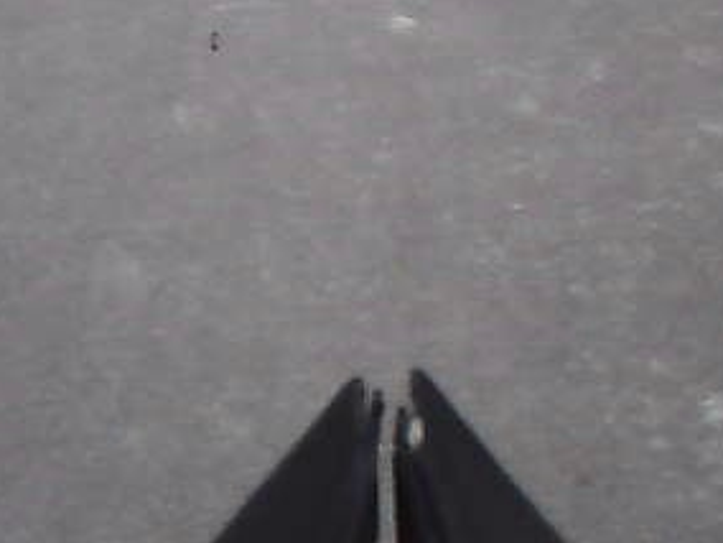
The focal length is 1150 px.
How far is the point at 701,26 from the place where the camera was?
46.0 cm

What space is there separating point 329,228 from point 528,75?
0.396 feet

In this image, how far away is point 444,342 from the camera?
31.5 centimetres

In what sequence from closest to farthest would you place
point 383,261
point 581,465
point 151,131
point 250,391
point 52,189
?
point 581,465
point 250,391
point 383,261
point 52,189
point 151,131

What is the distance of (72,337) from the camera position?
0.323m

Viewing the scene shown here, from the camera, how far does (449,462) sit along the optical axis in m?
0.108

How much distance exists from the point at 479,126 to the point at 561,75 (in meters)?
0.050

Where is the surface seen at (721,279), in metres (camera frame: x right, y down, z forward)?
(0.103, 0.002, 0.333)

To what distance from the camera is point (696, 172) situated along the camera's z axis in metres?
0.376

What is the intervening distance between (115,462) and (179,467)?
16 mm

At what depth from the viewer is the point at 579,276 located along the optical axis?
336 mm

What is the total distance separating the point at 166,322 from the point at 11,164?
0.106m

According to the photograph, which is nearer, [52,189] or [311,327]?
[311,327]

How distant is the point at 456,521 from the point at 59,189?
12.06 inches

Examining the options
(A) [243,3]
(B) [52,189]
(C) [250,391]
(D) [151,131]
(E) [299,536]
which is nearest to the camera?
(E) [299,536]

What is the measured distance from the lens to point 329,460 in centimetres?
10.9

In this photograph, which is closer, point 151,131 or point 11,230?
point 11,230

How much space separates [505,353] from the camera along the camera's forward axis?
311mm

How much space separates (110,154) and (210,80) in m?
0.059

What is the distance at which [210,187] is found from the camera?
1.240 ft

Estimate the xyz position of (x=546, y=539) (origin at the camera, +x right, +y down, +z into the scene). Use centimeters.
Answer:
(1.5, 2.1, 9.5)

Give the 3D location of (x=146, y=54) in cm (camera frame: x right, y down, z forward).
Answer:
(-8.5, -8.6, 45.4)

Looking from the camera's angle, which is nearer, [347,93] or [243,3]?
[347,93]
